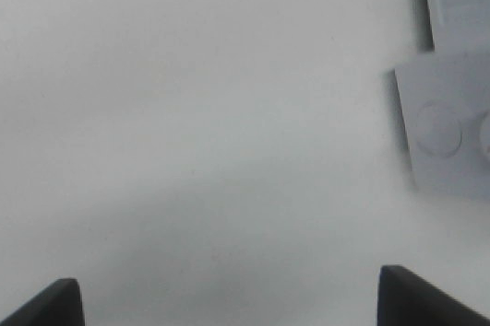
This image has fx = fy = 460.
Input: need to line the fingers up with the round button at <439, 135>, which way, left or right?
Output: Right.
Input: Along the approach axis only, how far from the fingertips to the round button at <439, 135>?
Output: Approx. 17.1 cm.
